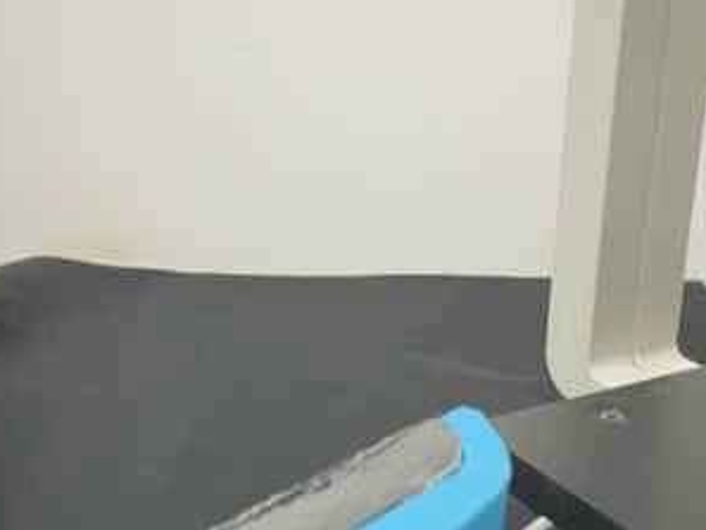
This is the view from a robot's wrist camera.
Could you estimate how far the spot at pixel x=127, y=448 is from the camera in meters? 0.619 m.
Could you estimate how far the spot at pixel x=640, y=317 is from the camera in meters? 0.356 m.
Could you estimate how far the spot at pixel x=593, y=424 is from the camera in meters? 0.274 m.
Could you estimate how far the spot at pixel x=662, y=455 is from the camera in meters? 0.257 m.
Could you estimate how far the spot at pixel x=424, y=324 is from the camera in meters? 0.820 m.
